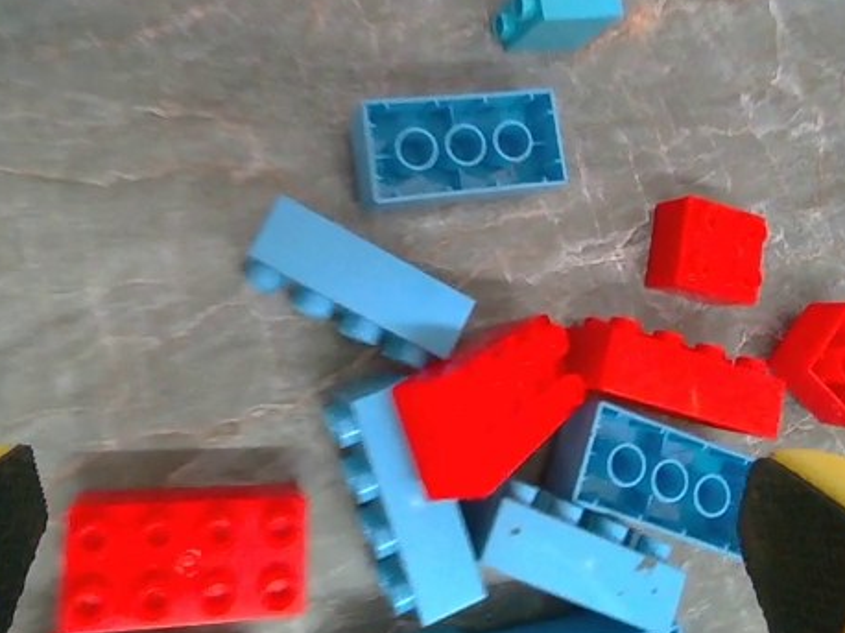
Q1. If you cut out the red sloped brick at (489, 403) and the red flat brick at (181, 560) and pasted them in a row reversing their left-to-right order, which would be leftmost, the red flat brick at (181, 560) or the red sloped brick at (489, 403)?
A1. The red sloped brick.

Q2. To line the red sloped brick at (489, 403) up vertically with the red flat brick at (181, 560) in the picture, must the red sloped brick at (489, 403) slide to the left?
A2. Yes.

